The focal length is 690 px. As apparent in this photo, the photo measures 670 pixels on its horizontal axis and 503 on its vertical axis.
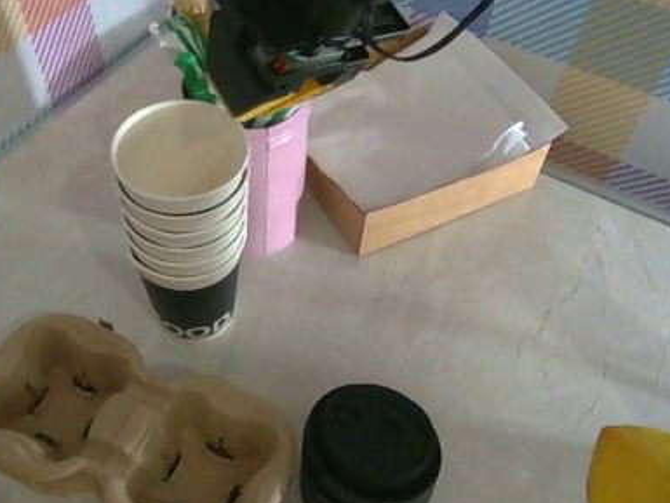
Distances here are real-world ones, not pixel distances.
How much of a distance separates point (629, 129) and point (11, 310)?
0.63 m

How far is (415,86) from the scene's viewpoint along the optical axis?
735 mm

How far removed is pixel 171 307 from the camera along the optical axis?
0.50 m

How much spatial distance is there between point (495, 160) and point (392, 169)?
9.5 cm

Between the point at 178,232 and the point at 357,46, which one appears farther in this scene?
the point at 178,232

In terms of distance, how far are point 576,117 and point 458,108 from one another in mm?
142

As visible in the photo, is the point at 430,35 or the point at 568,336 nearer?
the point at 568,336

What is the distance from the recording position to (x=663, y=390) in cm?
57.5

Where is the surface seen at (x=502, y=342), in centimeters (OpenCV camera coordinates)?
(13.8, 7.5, 59.0)

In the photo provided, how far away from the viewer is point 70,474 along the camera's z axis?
1.359 feet

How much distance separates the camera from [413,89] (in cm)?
73.4

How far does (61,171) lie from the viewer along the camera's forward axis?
0.67m

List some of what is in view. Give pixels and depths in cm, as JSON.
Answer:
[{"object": "cardboard cup carrier", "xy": [127, 441], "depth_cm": 42.8}, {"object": "pink cup", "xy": [281, 197], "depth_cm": 57.3}]

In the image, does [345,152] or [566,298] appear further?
[345,152]

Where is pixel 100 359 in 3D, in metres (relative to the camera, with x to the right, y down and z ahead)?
(-0.164, 0.075, 0.469)

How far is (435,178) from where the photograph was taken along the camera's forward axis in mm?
652

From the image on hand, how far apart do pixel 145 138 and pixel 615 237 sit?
45.9 cm

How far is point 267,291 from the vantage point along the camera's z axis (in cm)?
59.9
